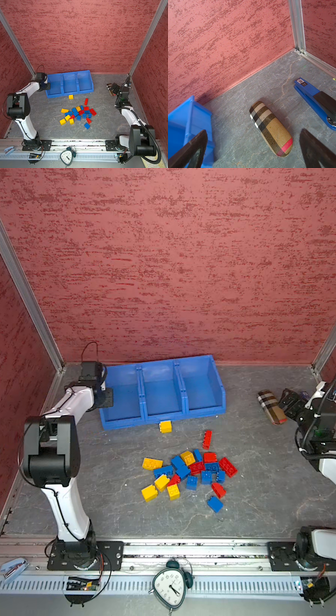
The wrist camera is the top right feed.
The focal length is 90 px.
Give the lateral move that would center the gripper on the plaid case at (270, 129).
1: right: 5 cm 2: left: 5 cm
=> 1
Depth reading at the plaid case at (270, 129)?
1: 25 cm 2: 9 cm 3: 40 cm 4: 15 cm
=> 1
